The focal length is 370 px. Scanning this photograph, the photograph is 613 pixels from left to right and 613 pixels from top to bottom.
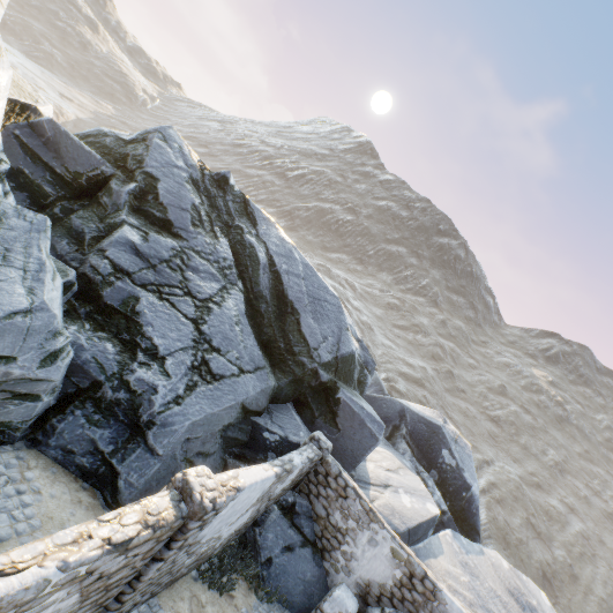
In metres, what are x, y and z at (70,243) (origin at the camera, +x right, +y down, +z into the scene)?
(-7.02, -1.91, 11.15)

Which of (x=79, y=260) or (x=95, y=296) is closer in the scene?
(x=95, y=296)

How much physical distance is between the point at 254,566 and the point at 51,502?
5.09 m

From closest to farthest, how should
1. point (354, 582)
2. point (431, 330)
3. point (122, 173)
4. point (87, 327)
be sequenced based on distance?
1. point (87, 327)
2. point (354, 582)
3. point (122, 173)
4. point (431, 330)

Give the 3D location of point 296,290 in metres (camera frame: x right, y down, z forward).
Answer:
(-0.39, -0.65, 14.52)

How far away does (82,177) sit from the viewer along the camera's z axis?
1233cm

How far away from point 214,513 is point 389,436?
586 inches

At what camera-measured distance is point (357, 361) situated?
16735 millimetres

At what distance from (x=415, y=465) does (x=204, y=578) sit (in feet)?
38.5

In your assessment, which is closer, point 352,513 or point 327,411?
point 352,513

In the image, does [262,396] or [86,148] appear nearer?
[262,396]

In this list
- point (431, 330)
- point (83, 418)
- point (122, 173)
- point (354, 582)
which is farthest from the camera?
point (431, 330)

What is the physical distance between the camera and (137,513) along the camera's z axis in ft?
15.6

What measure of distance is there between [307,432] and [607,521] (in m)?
57.1

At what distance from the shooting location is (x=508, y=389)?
64.1 m

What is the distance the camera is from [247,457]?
1162cm

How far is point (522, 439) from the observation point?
51675mm

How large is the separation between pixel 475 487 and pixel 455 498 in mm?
1085

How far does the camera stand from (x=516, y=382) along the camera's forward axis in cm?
6939

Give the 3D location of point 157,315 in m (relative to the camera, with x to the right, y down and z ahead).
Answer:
(-3.85, 0.23, 9.70)

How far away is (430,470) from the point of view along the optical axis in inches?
725

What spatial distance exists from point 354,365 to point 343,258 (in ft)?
206

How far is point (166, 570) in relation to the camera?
667cm
